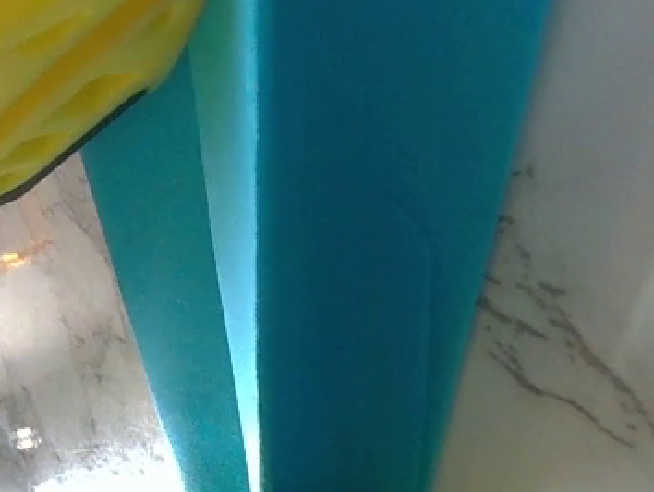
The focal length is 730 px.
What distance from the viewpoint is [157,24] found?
0.070 m

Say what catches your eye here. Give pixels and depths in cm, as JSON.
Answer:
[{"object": "paper", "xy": [405, 141], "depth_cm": 6.8}]

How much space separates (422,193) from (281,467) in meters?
0.036

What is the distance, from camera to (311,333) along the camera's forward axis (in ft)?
0.254

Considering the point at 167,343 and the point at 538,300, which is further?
the point at 167,343

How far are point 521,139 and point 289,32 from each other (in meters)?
0.023

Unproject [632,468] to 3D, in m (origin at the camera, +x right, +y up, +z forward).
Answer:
(0.026, -0.019, 0.062)

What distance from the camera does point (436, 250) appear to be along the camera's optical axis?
71 millimetres

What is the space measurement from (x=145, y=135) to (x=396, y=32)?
0.048 meters

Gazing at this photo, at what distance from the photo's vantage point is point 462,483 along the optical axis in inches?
3.02

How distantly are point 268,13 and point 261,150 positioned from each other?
0.042ft

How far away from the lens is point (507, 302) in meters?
0.069

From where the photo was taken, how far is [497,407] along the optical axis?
0.072 meters

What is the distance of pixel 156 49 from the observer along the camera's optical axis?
78 mm

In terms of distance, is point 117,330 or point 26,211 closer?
point 117,330

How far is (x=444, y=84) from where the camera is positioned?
6.5 centimetres

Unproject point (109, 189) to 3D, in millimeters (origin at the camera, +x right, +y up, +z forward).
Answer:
(-34, 9, 110)

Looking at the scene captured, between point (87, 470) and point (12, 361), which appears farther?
point (12, 361)
